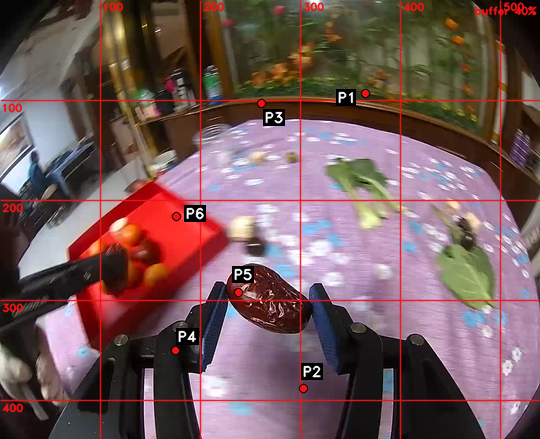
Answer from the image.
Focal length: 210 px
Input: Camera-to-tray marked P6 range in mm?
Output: 328 millimetres
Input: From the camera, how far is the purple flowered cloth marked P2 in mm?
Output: 144 millimetres
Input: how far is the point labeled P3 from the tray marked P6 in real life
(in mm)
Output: 1193 millimetres
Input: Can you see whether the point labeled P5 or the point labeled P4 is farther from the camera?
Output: the point labeled P5
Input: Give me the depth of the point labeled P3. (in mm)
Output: 1177 millimetres
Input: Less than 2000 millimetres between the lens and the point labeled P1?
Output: yes
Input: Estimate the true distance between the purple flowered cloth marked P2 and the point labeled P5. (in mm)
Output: 120 millimetres
